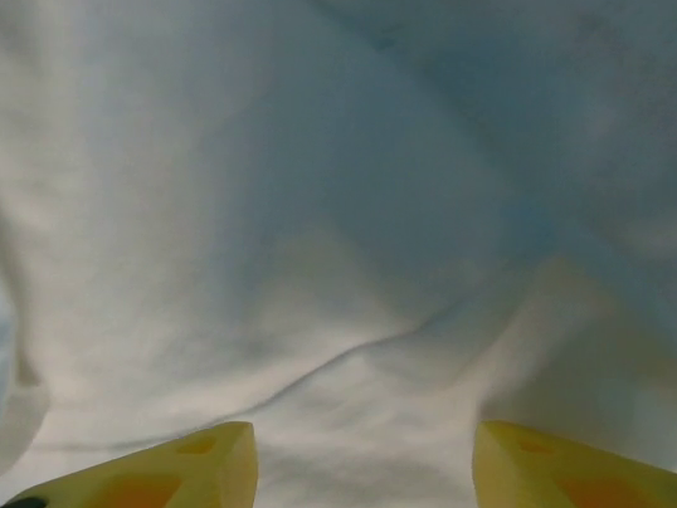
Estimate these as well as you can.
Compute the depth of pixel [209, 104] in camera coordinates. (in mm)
100 mm
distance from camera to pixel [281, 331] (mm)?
117 mm
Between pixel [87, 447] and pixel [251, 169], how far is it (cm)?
11.5 cm
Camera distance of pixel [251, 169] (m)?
0.103 m
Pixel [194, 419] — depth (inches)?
5.4 in
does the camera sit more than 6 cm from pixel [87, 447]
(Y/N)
Y
